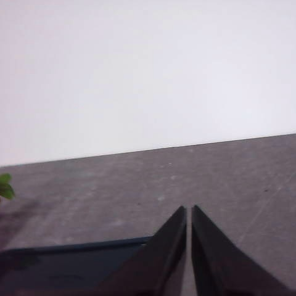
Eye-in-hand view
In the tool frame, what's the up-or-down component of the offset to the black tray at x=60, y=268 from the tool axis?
195 mm down
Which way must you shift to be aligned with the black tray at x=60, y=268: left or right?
left
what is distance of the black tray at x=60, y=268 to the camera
349 mm
